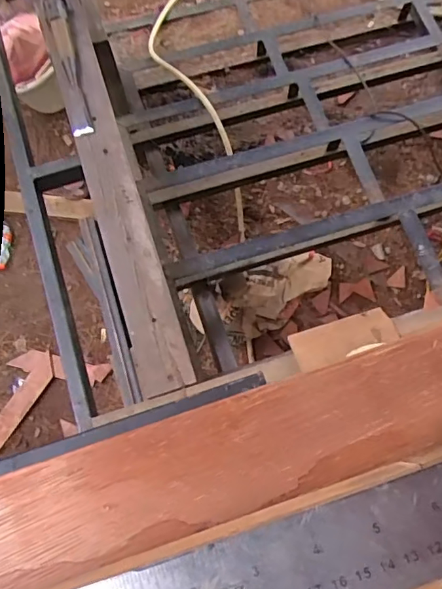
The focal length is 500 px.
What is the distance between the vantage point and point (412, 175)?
1.752 metres

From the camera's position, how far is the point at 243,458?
260 mm

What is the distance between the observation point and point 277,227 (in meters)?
1.674

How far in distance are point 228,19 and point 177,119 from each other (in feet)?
1.888

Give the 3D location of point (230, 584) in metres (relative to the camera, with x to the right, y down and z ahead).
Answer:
(0.004, 0.113, 0.194)

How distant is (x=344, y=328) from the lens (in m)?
0.886

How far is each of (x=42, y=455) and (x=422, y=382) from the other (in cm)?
35.1

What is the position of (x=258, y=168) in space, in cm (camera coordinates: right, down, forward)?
(10.0, -33.7, 136.2)

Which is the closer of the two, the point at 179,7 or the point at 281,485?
the point at 281,485

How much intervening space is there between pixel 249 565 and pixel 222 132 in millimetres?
1466

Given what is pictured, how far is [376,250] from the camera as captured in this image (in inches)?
66.10

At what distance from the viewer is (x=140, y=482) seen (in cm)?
25.5

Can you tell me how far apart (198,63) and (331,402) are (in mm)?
1727

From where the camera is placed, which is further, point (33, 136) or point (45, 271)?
point (33, 136)

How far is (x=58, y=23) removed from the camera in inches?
41.78

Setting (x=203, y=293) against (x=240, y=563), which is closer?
(x=240, y=563)

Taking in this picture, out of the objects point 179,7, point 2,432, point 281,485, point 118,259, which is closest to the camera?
point 281,485

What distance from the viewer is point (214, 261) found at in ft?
3.522

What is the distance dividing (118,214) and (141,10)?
4.291 ft

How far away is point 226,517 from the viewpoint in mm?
249

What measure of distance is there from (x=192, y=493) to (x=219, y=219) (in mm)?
1466

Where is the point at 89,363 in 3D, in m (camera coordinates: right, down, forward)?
(-0.402, 0.213, 1.545)

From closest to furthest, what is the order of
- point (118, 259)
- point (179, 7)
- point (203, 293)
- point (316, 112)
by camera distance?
1. point (118, 259)
2. point (203, 293)
3. point (316, 112)
4. point (179, 7)
